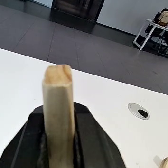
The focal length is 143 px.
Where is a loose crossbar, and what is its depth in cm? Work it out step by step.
Pixel: (58, 102)
Endpoints: (46, 138), (74, 137)
Apparent span = sqrt((74 - 46)**2 + (138 - 137)**2) = 28 px
Actual span ~ 1.3 cm
Depth = focal length * actual span / apparent span = 143 * 1.3 / 28 = 6.6 cm
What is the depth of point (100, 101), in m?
0.40
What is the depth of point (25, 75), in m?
0.38
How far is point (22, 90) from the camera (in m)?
0.34
